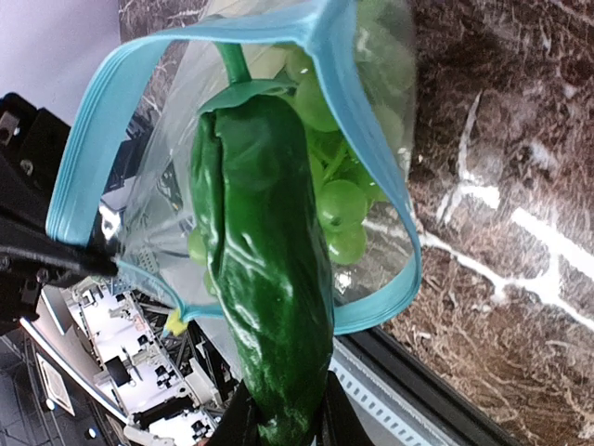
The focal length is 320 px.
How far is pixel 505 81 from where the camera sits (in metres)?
0.104

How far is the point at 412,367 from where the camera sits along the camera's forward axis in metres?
0.218

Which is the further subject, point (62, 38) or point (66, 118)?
point (66, 118)

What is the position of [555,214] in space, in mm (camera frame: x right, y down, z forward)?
(119, -4, 107)

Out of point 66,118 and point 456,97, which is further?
point 66,118

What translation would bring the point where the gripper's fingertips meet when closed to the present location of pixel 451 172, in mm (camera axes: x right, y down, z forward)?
(81, -78, 50)

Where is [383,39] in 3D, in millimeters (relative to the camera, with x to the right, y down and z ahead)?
(47, -91, 135)

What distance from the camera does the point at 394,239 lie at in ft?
0.624

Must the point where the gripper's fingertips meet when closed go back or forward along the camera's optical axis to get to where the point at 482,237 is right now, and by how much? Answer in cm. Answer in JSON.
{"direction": "forward", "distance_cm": 4.9}

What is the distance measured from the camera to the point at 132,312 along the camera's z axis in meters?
3.525

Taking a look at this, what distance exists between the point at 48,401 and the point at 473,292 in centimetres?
505.0

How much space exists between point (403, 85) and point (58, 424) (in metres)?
5.028

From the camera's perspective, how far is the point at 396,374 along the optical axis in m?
0.236

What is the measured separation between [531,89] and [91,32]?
67.3 centimetres

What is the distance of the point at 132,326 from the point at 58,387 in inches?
73.00

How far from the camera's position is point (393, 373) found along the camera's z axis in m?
0.240

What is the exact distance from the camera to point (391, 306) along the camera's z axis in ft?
0.417

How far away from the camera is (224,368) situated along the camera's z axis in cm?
81.9

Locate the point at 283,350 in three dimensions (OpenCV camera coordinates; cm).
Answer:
(-0.1, 2.6, 6.2)

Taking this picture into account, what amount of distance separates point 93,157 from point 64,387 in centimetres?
537.1

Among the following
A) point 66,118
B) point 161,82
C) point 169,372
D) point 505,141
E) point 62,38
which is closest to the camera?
point 505,141

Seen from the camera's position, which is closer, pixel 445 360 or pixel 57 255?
pixel 57 255

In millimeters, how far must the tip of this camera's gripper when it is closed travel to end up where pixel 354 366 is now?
211

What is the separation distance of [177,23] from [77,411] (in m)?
5.315

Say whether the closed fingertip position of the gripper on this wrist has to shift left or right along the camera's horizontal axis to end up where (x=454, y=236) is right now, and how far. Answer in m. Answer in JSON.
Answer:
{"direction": "right", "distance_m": 0.089}

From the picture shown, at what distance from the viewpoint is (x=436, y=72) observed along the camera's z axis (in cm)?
12.8

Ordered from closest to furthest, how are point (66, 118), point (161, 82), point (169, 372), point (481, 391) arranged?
point (481, 391)
point (161, 82)
point (66, 118)
point (169, 372)
